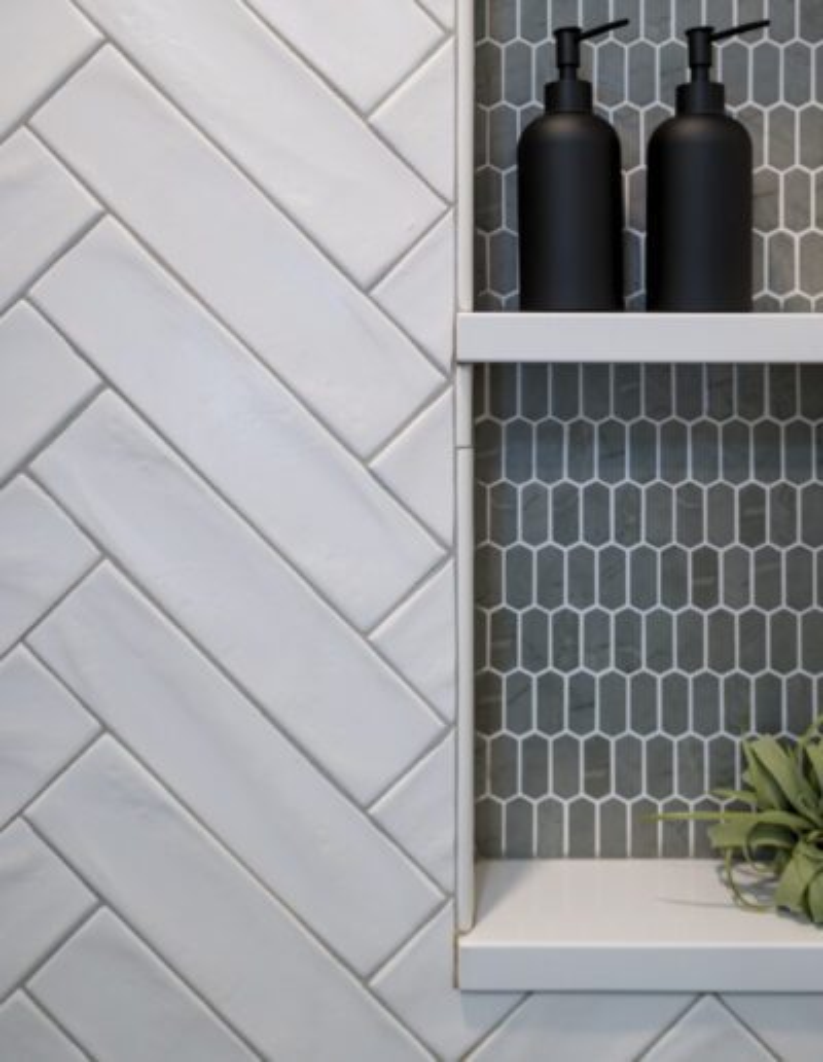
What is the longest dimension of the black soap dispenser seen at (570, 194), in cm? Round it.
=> close to 18 cm
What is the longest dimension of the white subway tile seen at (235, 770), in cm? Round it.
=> close to 31 cm
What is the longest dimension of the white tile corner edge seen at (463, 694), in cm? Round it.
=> close to 31 cm
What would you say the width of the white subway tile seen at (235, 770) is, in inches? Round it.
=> Approximately 3 in.
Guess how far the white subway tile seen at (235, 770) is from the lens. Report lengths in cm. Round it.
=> Maybe 139 cm.
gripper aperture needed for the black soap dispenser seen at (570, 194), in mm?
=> Just about 67 mm.
